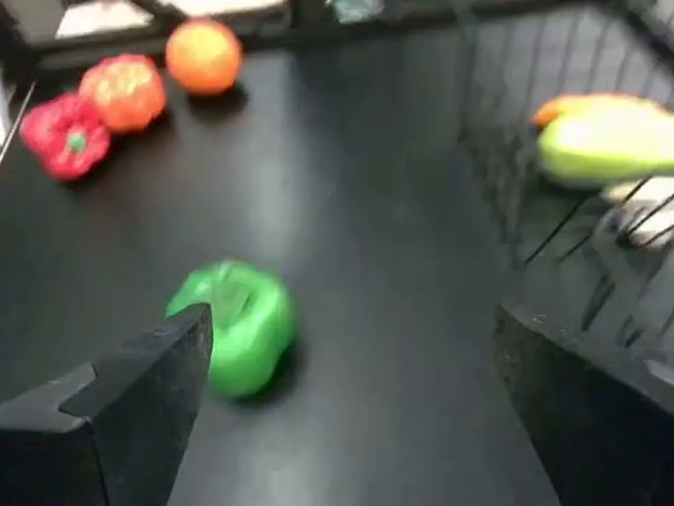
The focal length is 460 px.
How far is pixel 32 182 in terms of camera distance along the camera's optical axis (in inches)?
17.55

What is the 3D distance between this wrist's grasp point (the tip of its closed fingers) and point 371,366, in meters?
0.21

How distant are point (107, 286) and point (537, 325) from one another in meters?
0.36

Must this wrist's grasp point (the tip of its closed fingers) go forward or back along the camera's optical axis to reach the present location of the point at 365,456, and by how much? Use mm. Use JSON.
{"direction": "forward", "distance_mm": 169}

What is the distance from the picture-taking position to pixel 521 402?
0.10m

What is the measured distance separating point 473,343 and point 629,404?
0.26m

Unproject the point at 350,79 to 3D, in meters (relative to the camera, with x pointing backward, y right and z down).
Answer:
(-0.509, 0.014, -0.194)

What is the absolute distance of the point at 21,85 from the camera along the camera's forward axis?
550mm

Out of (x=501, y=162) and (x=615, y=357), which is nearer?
(x=615, y=357)

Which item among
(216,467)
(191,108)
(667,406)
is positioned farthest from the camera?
(191,108)

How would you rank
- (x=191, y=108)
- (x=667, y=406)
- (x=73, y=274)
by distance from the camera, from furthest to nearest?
(x=191, y=108)
(x=73, y=274)
(x=667, y=406)

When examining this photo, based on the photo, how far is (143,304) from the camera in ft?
1.16

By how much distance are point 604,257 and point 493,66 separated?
259 millimetres

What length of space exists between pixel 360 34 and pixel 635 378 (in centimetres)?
56.7

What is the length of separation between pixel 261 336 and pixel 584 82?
0.43m

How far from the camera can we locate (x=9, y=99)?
53.4 cm

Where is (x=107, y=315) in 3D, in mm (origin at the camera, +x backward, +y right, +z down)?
(-349, -180, 49)

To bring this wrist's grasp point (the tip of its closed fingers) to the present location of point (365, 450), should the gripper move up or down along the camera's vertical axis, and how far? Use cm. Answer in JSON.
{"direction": "down", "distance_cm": 10.3}

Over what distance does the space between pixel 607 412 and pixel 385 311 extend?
0.870 ft

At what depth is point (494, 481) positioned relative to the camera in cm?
26.7

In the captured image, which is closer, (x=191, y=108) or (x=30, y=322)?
(x=30, y=322)

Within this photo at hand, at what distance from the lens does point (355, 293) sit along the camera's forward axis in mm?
347

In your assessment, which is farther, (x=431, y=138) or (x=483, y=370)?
(x=431, y=138)

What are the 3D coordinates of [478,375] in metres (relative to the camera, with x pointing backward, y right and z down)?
(-0.304, 0.093, 0.081)

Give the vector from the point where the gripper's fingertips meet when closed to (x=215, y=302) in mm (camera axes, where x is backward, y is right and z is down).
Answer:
(-154, -78, 10)

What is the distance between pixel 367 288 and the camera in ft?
1.14

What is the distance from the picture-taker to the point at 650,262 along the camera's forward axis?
346 mm
